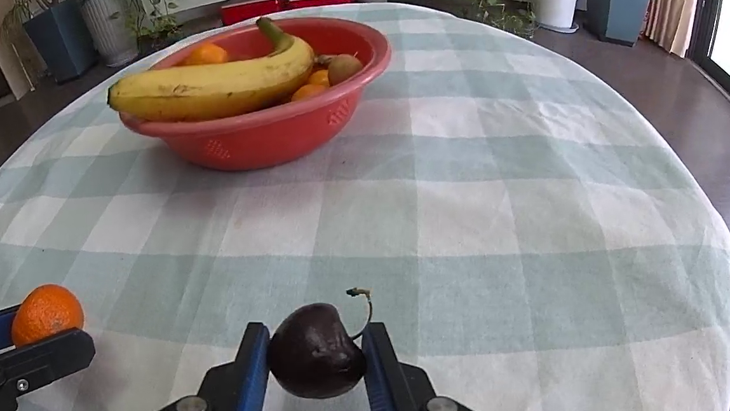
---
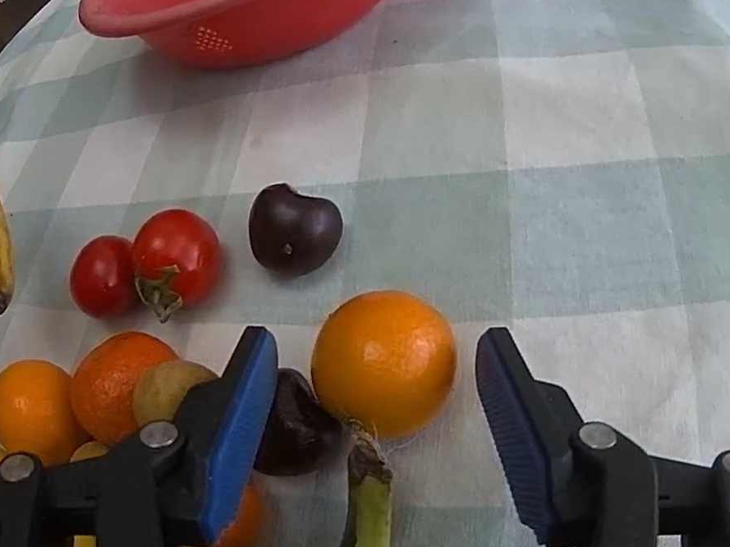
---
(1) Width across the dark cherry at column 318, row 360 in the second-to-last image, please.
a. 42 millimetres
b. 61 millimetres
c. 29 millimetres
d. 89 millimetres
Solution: c.
